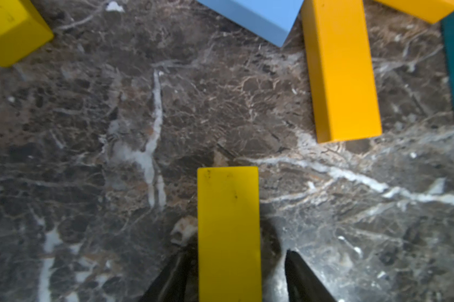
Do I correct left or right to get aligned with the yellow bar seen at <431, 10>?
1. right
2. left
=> 1
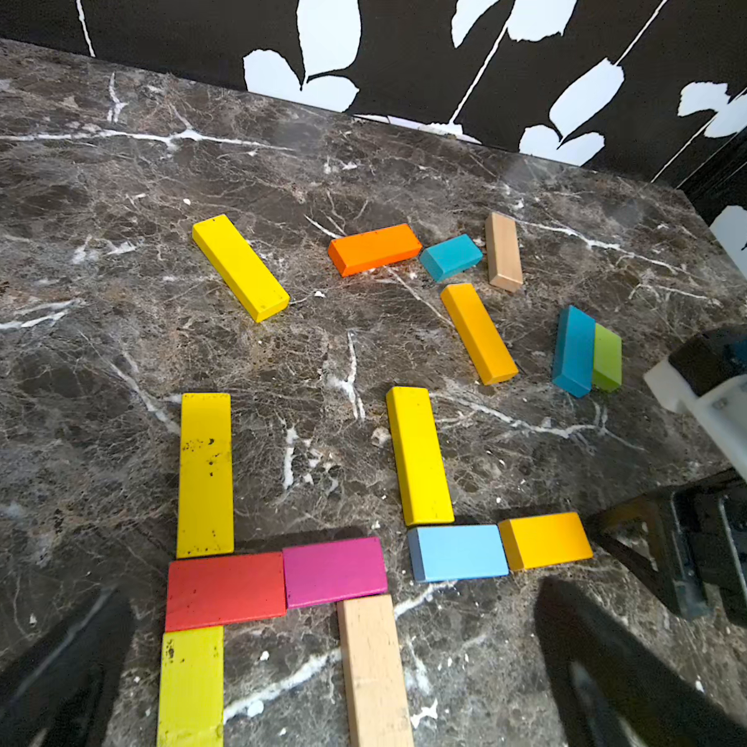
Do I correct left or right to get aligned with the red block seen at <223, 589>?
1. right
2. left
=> 2
